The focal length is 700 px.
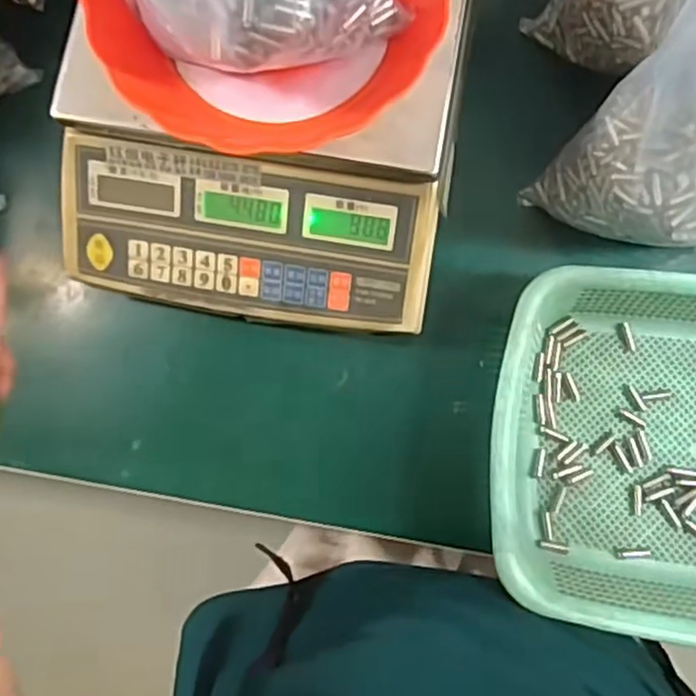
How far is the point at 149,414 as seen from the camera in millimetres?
547

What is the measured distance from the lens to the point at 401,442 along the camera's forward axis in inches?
20.88

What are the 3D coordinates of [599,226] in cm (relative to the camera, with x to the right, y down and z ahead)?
(18.3, -9.0, 48.4)

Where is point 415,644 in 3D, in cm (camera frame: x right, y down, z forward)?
(3.5, 13.9, 35.3)

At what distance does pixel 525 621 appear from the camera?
40.8cm

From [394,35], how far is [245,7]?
4.28 inches

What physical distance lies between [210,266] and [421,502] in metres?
0.228

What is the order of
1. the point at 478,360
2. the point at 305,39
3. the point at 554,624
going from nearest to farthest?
the point at 305,39, the point at 554,624, the point at 478,360

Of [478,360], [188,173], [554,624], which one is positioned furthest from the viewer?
[478,360]

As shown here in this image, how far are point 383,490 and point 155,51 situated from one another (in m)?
0.338

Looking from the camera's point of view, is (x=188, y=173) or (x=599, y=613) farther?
(x=188, y=173)

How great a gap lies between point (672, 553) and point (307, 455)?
26.7cm

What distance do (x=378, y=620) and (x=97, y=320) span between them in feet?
1.033

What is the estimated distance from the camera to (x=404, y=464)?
0.529 metres

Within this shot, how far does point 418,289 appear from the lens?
0.479 meters

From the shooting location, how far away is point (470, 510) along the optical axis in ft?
1.710

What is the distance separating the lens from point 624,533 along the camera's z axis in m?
0.494

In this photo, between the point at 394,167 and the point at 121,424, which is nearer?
the point at 394,167

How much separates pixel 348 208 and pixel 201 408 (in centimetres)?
19.3

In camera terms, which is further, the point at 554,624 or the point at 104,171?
the point at 104,171

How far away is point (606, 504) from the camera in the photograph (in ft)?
1.636

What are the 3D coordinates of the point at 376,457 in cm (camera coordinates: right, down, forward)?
(2.5, 7.7, 53.3)

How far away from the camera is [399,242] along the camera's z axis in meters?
0.463
